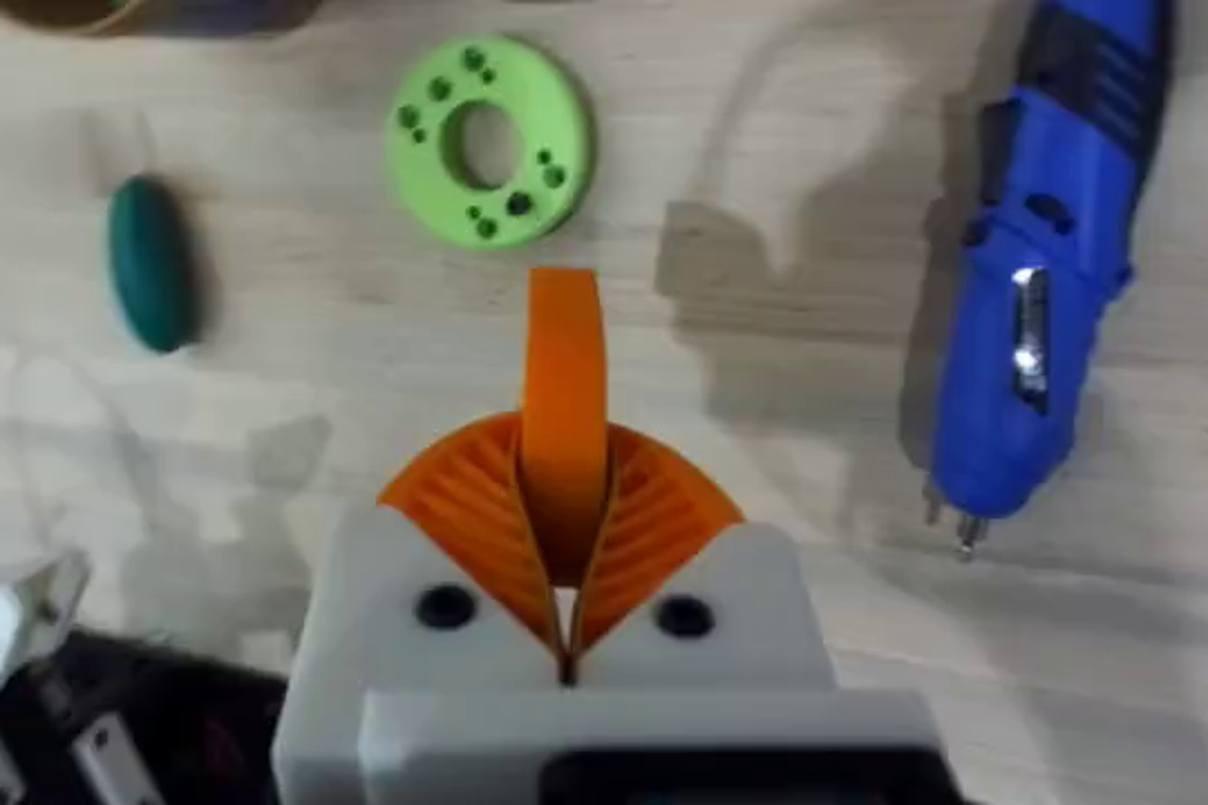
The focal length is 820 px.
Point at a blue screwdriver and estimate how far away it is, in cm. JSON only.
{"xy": [1070, 133], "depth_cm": 26.8}
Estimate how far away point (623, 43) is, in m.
0.336
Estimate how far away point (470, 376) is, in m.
0.401
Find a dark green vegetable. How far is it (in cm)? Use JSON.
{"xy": [151, 249], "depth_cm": 40.5}
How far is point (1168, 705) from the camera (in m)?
0.345
